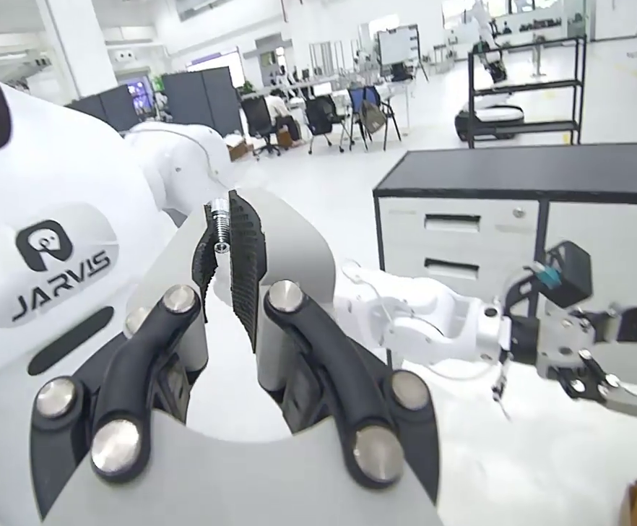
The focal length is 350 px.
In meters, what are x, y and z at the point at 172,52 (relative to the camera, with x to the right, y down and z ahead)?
(-2.651, -3.787, 5.472)

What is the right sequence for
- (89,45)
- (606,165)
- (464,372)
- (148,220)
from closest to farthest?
(148,220)
(464,372)
(606,165)
(89,45)

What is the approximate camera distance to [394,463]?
63 millimetres

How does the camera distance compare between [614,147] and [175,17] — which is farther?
[175,17]

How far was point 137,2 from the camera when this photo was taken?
4951 mm

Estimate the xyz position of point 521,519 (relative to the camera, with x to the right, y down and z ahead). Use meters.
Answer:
(0.246, 0.315, 0.491)

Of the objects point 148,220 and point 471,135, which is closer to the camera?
point 148,220

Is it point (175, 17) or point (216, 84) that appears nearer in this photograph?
point (216, 84)

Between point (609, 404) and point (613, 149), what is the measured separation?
78.1cm

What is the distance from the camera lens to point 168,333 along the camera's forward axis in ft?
0.251

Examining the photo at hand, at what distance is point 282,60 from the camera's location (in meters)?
6.219

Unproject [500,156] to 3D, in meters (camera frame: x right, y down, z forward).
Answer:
(0.484, -0.286, 0.986)

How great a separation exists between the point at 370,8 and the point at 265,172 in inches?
159.77

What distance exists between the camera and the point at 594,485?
51.1 cm

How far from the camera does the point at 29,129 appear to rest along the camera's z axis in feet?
0.720

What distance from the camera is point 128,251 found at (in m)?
0.251

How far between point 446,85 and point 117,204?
20.238 ft

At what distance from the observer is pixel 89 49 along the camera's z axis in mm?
3913

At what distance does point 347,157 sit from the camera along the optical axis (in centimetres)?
476.6

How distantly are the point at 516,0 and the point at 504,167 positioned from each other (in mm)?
6427

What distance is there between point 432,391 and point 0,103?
28.10 inches

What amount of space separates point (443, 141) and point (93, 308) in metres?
4.282

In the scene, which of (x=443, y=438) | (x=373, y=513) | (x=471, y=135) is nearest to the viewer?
(x=373, y=513)
